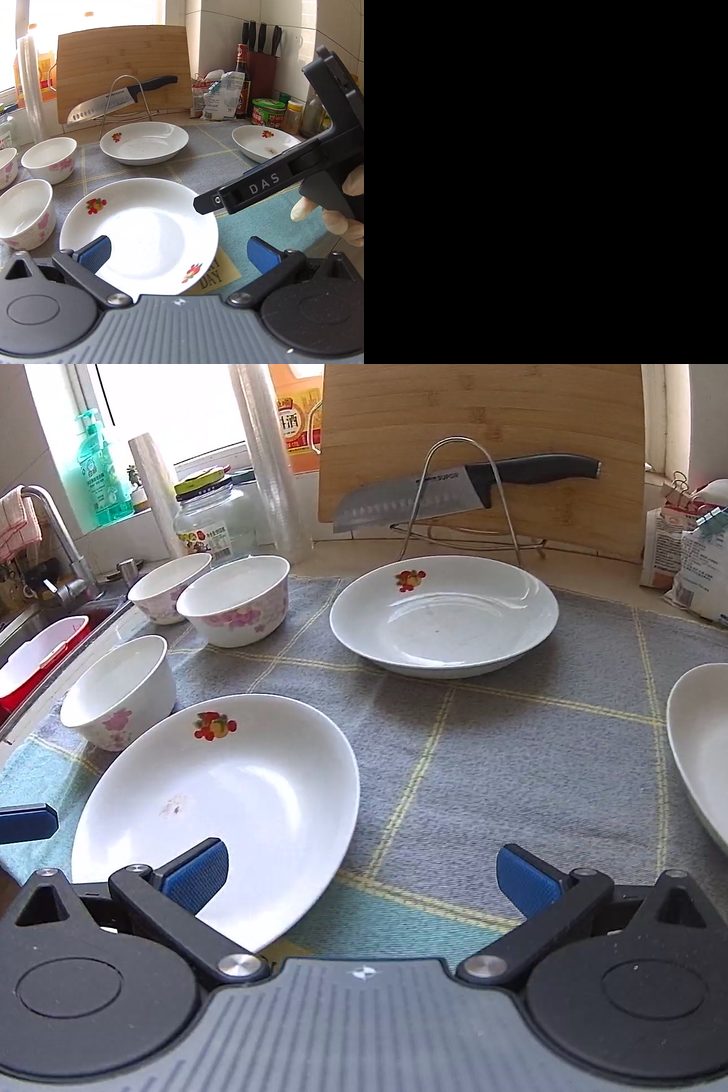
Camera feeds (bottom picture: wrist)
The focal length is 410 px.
Input: What's farther from the viewpoint: the point at column 256, row 682 or the point at column 394, row 932?
Output: It's the point at column 256, row 682.
Input: Report the depth value at the sink seen at column 25, row 661. Measure in centimeters. Round it.
Output: Around 56 cm.
Input: Along the viewing direction, how far away is the point at column 484, row 699 in centimeters? Round it.
Output: About 28 cm from the camera.
Input: Which lies at a shorter distance from the camera: the point at column 454, row 757 or the point at column 380, row 872?
Output: The point at column 380, row 872 is closer to the camera.
Input: What's the depth of the point at column 383, row 677 in this frame in centimeters? Round it.
Output: That's 31 cm.
Input: How far does the point at column 454, row 757 sit from the sink seen at column 25, row 661 in centimeters? Round it.
Output: I get 75 cm.
Input: Distance of the point at column 380, row 682 from camera < 47 cm?
Output: Yes
Input: Q: distance between the point at column 256, row 682 and the point at column 394, row 932 in centimeters? Round it.
Output: About 23 cm.
